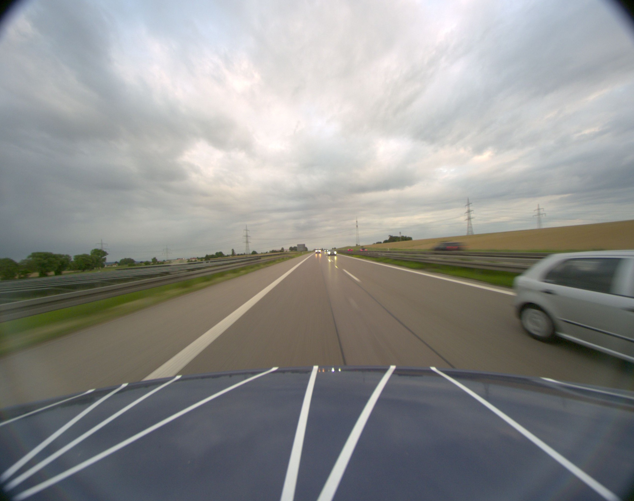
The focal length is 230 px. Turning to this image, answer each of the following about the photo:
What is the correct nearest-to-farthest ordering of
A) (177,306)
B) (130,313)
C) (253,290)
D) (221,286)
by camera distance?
(130,313) < (177,306) < (253,290) < (221,286)

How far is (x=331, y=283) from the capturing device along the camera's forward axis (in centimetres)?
1087

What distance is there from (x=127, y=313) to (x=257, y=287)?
500 centimetres

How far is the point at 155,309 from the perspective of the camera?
690 cm

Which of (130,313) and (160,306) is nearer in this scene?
(130,313)

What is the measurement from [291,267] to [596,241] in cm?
6198

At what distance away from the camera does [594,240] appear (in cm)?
4690

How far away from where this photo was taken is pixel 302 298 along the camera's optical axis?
306 inches

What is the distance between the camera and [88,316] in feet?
18.2

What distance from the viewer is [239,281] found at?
12818 mm

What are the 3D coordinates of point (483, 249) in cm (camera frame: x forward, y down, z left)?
(2450, -9, -1785)

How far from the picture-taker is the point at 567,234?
65224 mm

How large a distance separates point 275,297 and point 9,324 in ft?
18.7

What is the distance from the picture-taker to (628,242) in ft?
124

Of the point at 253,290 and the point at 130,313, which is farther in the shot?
the point at 253,290

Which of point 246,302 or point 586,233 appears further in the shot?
point 586,233

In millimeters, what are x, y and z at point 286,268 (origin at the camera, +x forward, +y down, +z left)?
(20322, 1618, 2678)

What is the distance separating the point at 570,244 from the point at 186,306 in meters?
64.7

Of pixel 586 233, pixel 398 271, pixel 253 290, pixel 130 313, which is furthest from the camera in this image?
pixel 586 233

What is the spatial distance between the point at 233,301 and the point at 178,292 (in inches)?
126

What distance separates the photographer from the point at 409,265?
58.3 ft

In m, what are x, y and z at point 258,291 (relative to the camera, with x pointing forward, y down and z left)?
(9.41, 1.69, 2.43)

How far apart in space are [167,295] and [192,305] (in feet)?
6.78
